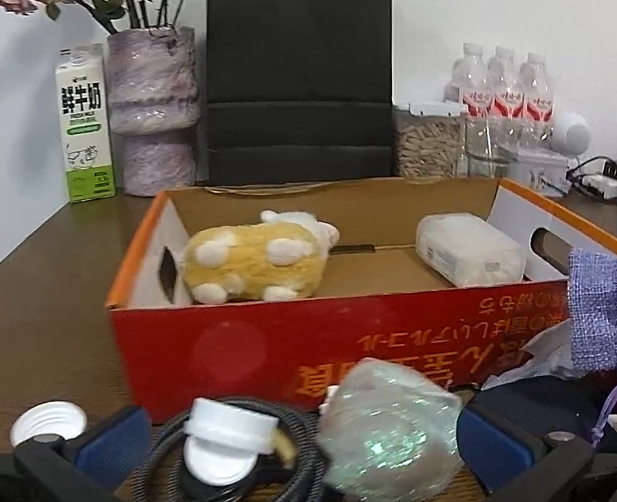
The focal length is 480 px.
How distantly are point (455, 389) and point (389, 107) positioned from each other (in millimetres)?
478

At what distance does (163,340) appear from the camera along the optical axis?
21.6cm

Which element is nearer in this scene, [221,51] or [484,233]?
[484,233]

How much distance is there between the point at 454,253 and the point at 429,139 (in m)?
0.35

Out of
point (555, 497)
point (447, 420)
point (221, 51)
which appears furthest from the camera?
point (221, 51)

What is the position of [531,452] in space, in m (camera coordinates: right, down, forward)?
(0.051, 0.045, 0.095)

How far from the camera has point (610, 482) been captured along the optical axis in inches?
2.98

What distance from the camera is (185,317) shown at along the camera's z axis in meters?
0.21

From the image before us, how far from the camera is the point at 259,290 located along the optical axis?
0.34 meters

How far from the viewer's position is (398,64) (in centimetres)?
73.7

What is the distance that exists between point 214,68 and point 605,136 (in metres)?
0.73

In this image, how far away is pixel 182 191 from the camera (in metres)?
0.42

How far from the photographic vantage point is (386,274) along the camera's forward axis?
414mm

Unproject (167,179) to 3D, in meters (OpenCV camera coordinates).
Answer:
(-0.201, -0.104, 0.666)

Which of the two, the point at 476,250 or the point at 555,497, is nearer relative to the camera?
the point at 555,497

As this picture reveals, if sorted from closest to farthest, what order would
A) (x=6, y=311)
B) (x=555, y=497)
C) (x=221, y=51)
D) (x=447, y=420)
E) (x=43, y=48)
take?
(x=555, y=497) → (x=447, y=420) → (x=6, y=311) → (x=221, y=51) → (x=43, y=48)

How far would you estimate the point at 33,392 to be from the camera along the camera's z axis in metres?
0.26

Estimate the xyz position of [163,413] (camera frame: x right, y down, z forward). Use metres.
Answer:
(-0.076, 0.084, 0.235)

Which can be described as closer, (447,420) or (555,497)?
(555,497)

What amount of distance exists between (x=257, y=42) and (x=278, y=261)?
16.04 inches

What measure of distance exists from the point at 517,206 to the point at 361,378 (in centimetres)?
31.8

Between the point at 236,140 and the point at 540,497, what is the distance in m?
0.63

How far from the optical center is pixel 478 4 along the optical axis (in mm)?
704
